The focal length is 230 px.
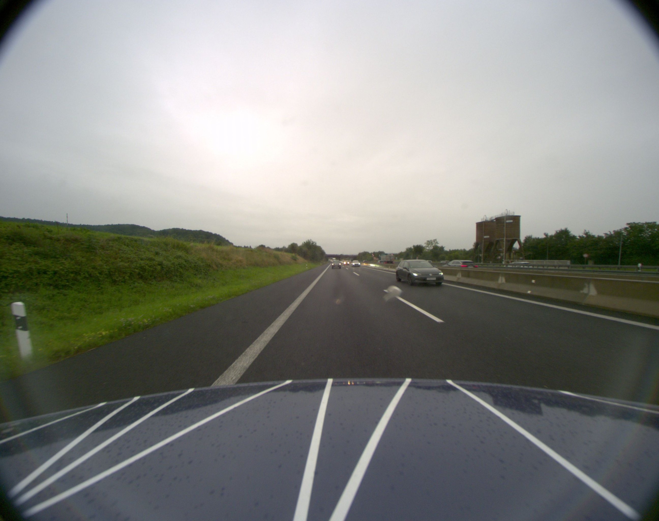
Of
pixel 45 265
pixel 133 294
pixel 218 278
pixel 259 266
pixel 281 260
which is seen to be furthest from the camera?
pixel 281 260

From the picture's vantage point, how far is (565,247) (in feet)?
229

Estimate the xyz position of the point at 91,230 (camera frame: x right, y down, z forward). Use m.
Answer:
(-15.75, -2.12, 15.27)

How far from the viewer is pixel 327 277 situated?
22.7m

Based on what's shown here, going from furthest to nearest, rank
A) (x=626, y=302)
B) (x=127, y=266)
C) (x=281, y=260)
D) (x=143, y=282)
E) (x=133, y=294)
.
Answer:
(x=281, y=260), (x=143, y=282), (x=127, y=266), (x=133, y=294), (x=626, y=302)

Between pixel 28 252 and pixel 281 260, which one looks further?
pixel 281 260

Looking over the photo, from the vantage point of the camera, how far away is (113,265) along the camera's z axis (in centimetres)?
995

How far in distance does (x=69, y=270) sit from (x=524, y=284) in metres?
17.0

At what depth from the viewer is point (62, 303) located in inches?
281

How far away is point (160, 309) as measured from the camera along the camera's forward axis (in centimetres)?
742

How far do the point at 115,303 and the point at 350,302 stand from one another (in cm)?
862

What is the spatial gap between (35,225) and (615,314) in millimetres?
25601

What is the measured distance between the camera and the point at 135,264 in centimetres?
1112

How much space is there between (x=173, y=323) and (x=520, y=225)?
89.4 metres

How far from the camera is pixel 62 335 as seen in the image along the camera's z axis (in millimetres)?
5626

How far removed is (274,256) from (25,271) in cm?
3302

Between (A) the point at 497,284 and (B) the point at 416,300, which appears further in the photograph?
(A) the point at 497,284

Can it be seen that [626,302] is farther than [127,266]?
No

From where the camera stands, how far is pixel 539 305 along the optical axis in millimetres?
7560

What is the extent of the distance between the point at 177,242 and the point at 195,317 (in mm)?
12508

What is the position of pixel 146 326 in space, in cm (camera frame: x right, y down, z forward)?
(-481, 163, 602)

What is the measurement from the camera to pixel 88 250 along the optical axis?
9.67 metres

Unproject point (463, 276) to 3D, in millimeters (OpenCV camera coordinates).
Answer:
(7712, 798, 13427)
